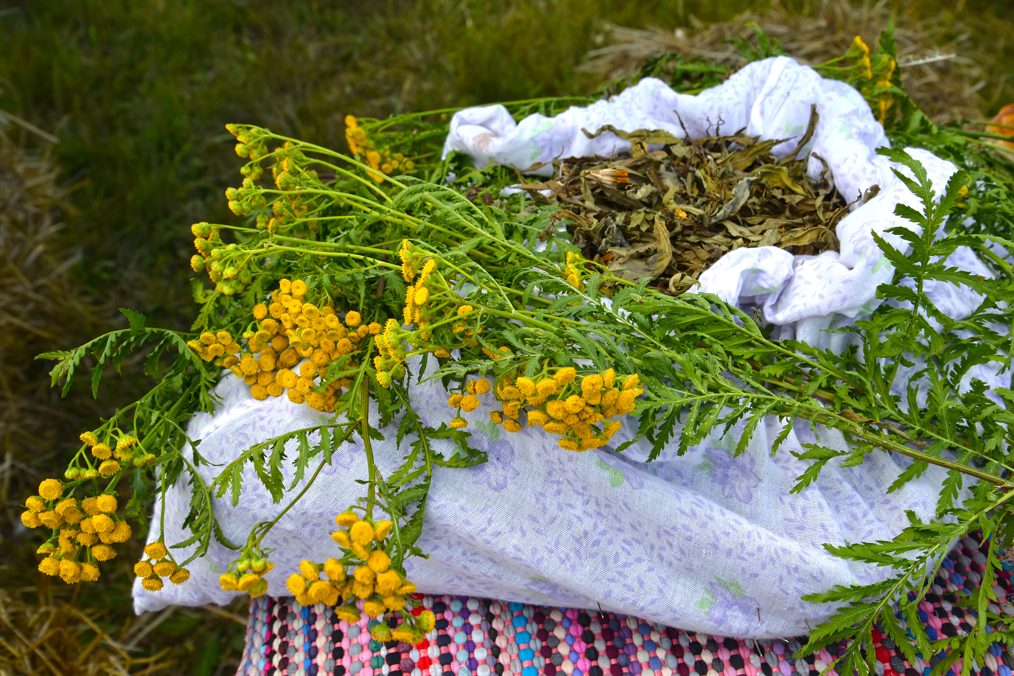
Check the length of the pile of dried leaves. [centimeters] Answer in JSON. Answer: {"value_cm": 18.6}
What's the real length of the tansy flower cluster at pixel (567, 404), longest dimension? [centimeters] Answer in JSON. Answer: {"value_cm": 7.2}
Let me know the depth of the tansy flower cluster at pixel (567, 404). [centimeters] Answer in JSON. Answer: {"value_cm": 37.6}
